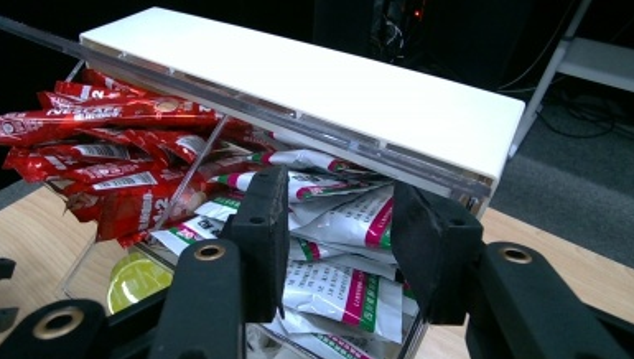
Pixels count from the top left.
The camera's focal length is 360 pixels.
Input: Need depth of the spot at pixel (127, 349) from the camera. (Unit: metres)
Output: About 0.06 m from the camera.
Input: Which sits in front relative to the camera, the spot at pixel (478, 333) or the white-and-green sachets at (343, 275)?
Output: The spot at pixel (478, 333), it seems.
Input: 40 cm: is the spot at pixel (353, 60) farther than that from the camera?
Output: Nope
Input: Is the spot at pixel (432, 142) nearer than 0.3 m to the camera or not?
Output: Yep
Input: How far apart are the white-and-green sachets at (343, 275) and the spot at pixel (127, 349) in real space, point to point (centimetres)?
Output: Approximately 12 cm.
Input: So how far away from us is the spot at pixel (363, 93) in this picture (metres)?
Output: About 0.18 m.
